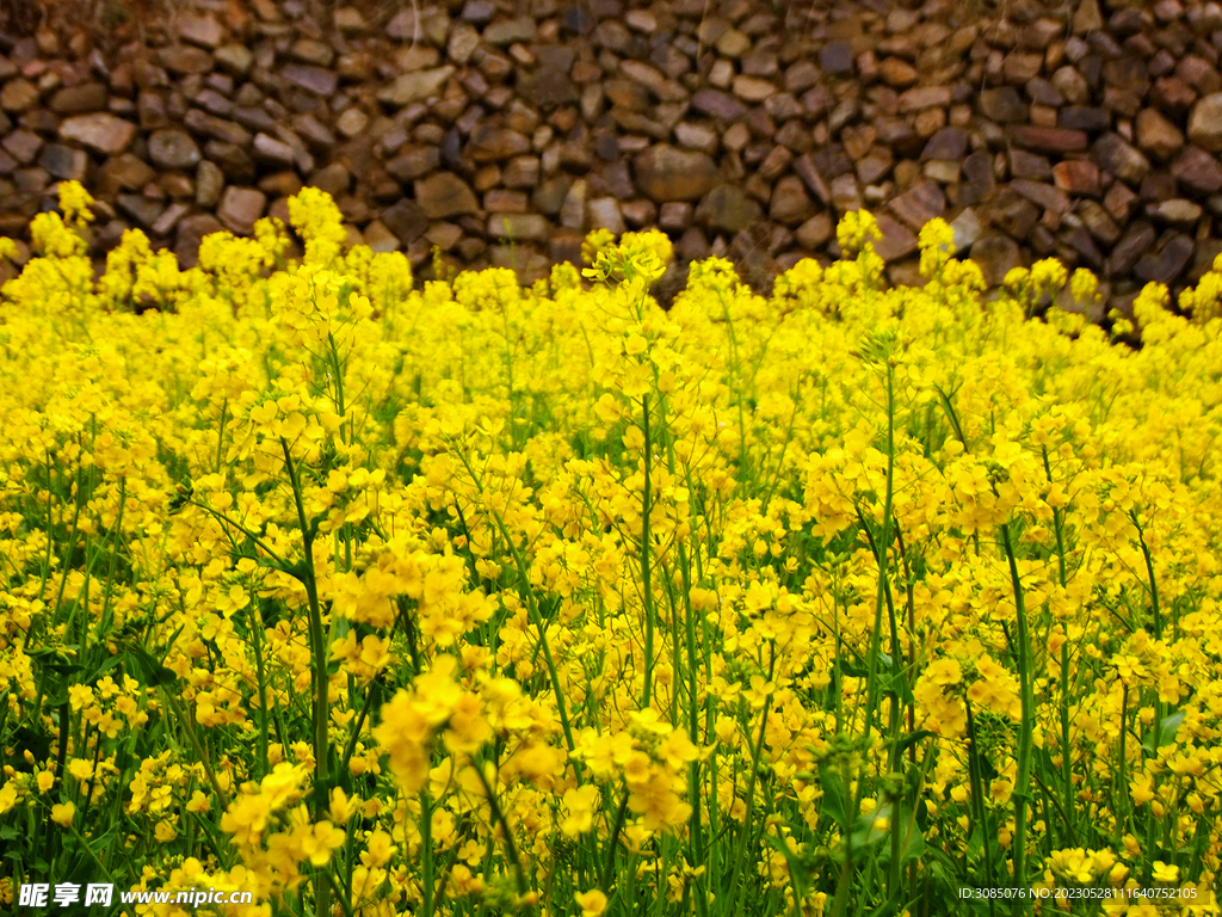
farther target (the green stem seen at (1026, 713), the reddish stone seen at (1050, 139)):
The reddish stone.
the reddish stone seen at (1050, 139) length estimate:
0.2 metres.
